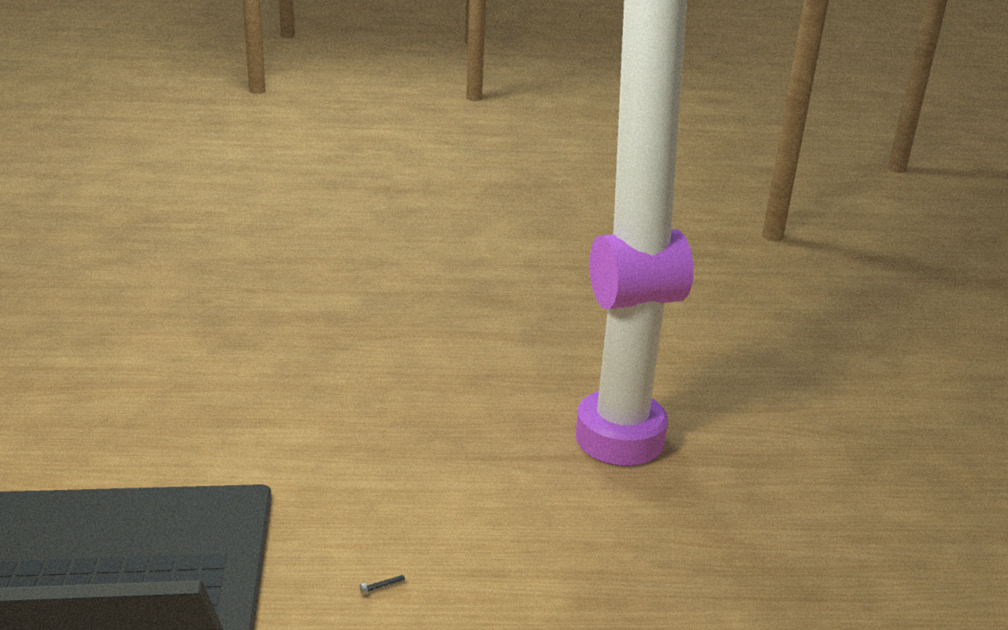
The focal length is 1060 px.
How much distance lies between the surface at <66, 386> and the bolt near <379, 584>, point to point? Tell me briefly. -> ~41.9 centimeters
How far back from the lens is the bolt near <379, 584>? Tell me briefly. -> 79.2 centimeters, roughly.
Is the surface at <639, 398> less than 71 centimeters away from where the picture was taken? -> nope
